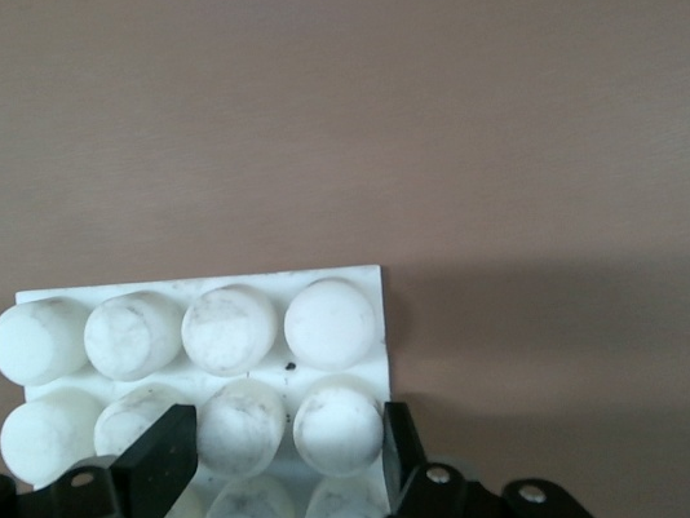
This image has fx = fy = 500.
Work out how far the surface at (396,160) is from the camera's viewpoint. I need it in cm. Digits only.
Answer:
16.5
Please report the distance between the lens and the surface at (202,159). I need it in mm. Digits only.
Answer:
170
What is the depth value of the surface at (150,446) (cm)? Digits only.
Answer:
12.6
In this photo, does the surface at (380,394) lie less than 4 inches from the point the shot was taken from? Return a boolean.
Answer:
false
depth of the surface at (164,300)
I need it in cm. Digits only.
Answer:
16.0
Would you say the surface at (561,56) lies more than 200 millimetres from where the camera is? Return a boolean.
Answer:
false
